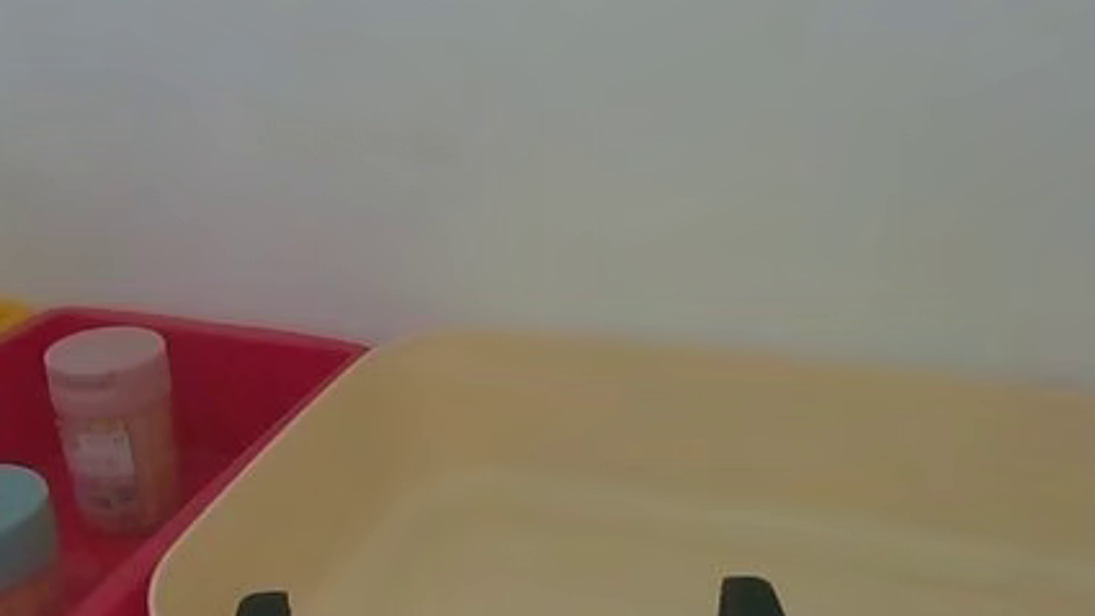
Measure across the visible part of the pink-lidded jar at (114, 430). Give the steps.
True size ≈ 4.8 cm
Edges: (59, 442), (173, 419)
Size in the image = √((173 - 59)² + (442 - 419)²) = 116 px
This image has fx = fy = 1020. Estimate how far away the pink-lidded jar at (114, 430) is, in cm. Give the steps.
Depth = focal length × true size / size in the image = 1020 × 4.8 / 116 = 42.2 cm
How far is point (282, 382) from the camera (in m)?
0.482
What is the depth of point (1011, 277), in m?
0.403
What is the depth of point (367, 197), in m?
0.470
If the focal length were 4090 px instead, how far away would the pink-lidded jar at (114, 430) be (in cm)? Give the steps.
Depth = focal length × true size / size in the image = 4090 × 4.8 / 116 = 169.2 cm
